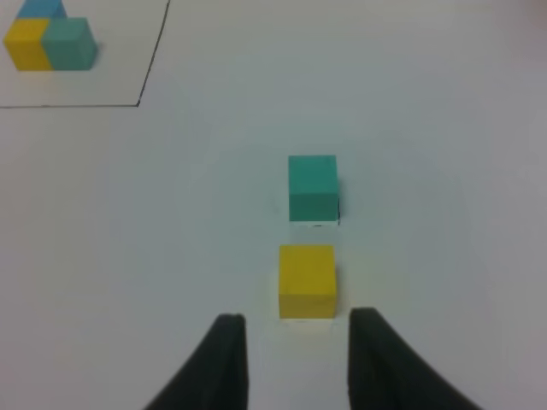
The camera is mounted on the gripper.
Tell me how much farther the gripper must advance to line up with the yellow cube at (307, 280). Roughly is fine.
~22 cm
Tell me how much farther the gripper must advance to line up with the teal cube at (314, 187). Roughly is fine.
~29 cm
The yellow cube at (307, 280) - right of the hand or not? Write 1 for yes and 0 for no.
1
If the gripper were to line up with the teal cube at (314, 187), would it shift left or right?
right
